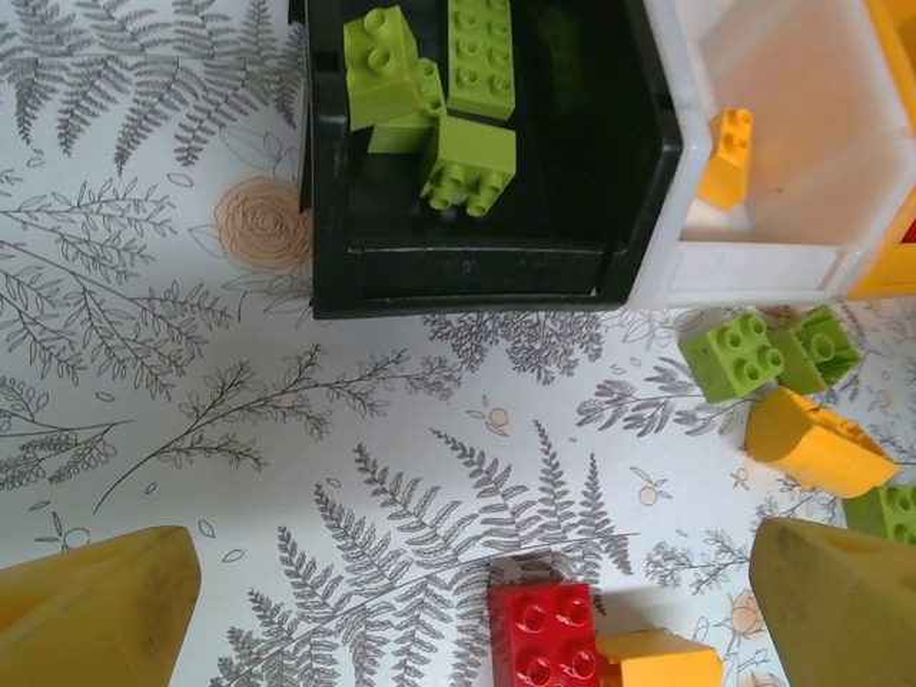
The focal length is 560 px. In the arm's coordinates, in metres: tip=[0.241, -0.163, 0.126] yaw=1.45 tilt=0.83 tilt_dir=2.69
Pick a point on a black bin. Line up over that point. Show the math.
Black bin: pixel (473, 272)
Where the gripper would land: (364, 539)
Offset right in the picture ~ 0.027 m
Offset up in the picture ~ 0.088 m
Picture right, in the arm's axes = (cos(yaw), sin(yaw)) = (cos(1.45), sin(1.45)) = (0.121, 0.993)
Picture up, in the arm's axes = (-sin(yaw), cos(yaw)) = (-0.993, 0.121)
Move = offset right * picture right + offset up * picture up = 0.027 * (0.121, 0.993) + 0.088 * (-0.993, 0.121) = (-0.084, 0.037) m
Goal = tip + move = (0.241, -0.163) + (-0.084, 0.037) = (0.157, -0.126) m
Length of the move = sqrt((-0.084)**2 + 0.037**2) = 0.092 m
Lined up already (within 0.02 m)? 0.092 >= 0.02, so no
